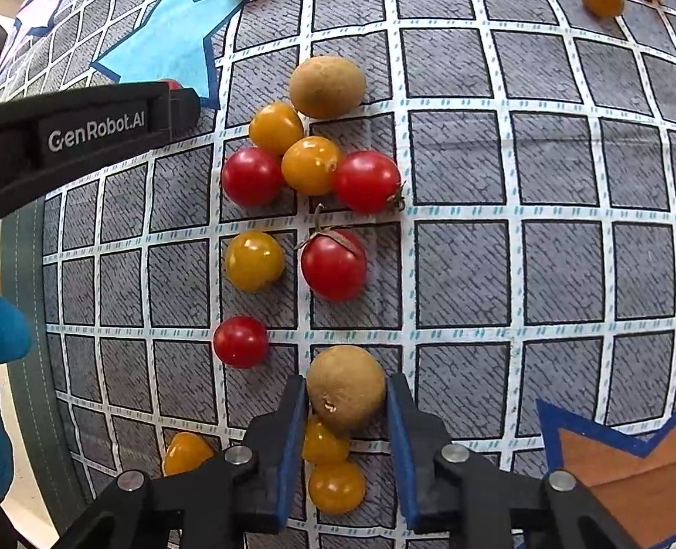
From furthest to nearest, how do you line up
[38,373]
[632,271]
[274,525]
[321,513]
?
[38,373] → [321,513] → [632,271] → [274,525]

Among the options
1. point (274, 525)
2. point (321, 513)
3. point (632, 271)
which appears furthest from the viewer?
point (321, 513)

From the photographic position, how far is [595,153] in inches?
4.28

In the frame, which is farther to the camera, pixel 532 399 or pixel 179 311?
pixel 179 311

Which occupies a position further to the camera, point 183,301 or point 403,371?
point 183,301

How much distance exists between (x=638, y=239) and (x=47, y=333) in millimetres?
316

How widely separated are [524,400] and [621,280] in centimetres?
6.0

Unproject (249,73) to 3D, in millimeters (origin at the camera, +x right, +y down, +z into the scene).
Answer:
(-41, -93, 144)

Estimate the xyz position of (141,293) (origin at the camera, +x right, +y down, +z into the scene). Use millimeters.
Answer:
(-93, 8, 152)

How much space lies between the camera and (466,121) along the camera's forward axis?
120 mm

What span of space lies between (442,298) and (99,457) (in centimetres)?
21.0

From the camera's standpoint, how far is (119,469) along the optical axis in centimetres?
15.7

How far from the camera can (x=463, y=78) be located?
4.74 inches

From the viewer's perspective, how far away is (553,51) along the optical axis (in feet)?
0.367

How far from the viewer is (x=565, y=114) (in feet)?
0.361

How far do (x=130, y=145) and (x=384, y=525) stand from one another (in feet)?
0.577

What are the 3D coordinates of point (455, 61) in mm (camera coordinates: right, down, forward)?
(46, -86, 121)

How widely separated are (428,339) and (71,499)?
0.247 m

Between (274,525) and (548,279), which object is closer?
(274,525)

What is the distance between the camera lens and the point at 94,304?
16.2cm

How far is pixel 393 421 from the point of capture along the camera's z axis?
95mm

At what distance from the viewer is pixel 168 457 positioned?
0.129m

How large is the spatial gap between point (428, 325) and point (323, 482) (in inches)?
2.69
